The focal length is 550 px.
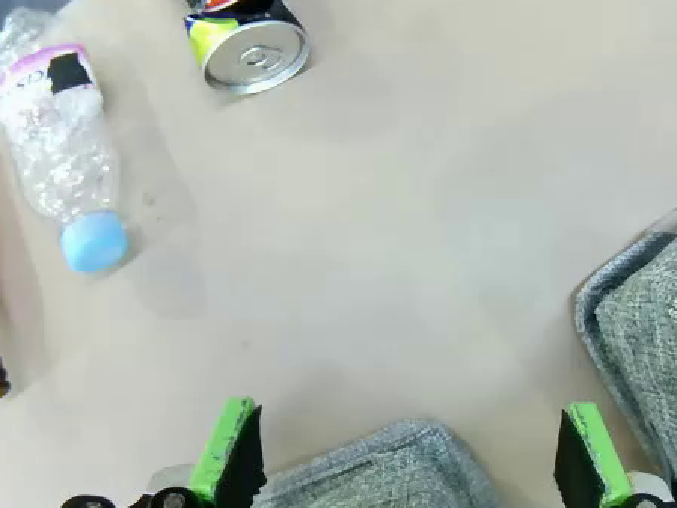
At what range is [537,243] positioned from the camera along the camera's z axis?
0.23m

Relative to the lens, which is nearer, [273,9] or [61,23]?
[273,9]

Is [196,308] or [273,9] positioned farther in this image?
[196,308]

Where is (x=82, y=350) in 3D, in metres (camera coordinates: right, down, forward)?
(-0.143, 0.052, 0.277)

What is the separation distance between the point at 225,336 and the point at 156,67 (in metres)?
0.16

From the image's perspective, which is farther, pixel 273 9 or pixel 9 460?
pixel 9 460

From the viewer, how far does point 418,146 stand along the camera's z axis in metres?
0.25

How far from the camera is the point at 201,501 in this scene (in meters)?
0.10

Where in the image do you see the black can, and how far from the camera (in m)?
(231, 8), 0.234 m

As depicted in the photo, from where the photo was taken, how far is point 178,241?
0.887ft

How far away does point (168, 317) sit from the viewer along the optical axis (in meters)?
0.27

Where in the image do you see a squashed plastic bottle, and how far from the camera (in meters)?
(58, 159), 0.269 meters

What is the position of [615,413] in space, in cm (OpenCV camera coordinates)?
(12.3, 7.1, 21.4)

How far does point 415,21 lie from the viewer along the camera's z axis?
0.843 ft

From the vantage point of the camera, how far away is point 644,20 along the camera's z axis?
0.23 m

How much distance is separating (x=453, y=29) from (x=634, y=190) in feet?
0.39

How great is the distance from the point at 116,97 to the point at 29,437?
208 mm

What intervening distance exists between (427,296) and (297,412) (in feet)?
0.26

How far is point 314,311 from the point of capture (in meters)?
0.25

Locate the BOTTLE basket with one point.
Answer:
(374, 490)
